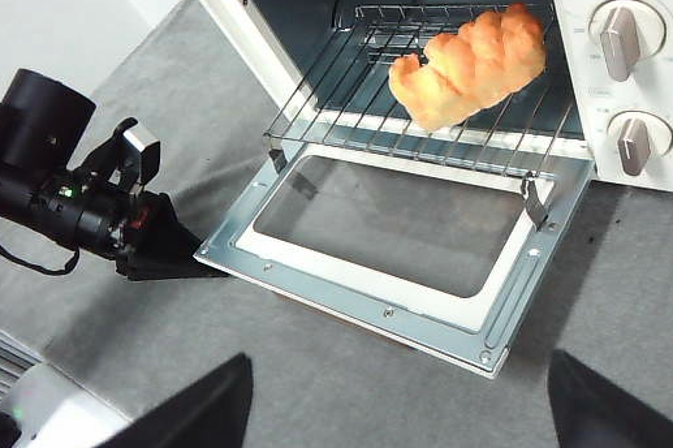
The physical width of the bread at 478,65 comes out to 2.1 inches.
The span of the bread at 478,65 along its longest direction is 4.0 inches.
Comparing the oven with the bread at 478,65, the object at greater depth is the oven.
Between the bread at 478,65 and the oven at 419,235, the distance is 5.8 inches.
